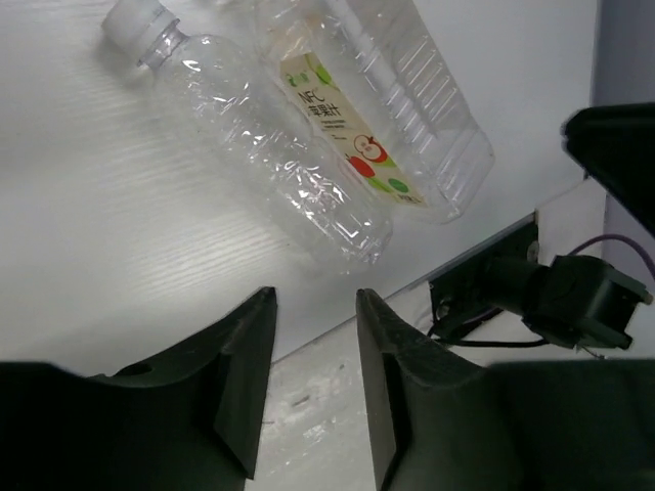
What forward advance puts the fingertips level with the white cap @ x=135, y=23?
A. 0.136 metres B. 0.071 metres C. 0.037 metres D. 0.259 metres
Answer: A
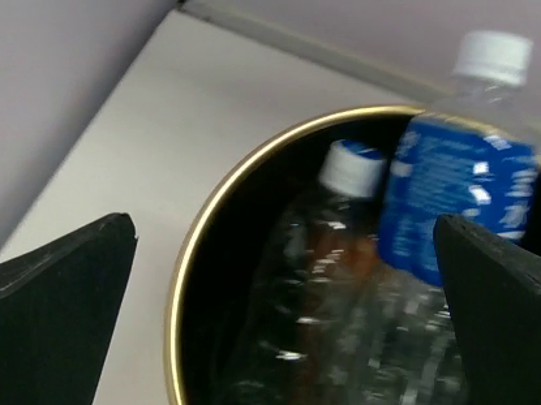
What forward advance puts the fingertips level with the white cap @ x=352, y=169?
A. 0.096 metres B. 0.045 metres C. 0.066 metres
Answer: A
